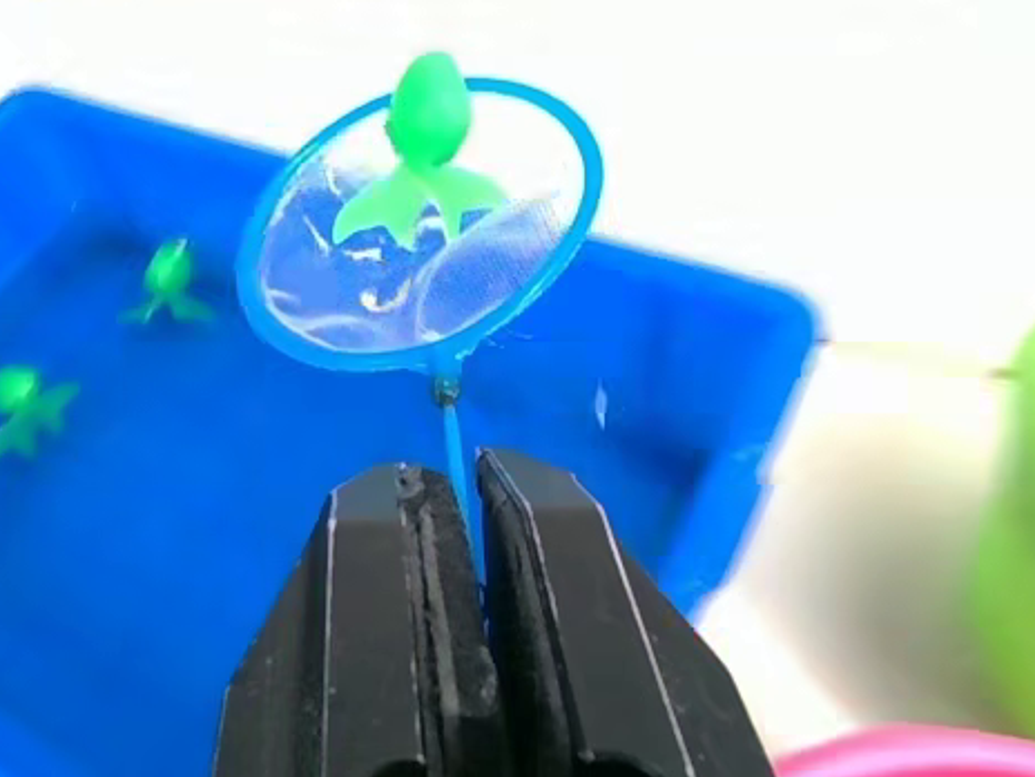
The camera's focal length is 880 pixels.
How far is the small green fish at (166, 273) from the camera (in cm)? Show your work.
Physical size ≈ 2.5 cm
Endpoints: (165, 244), (168, 309)
Apparent size = √((168 - 165)² + (309 - 244)²) = 65 px
Distance = focal length × physical size / apparent size = 880 × 2.5 / 65 = 33.8 cm
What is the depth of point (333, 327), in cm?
16.4
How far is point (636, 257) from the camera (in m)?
0.22
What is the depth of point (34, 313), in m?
0.34
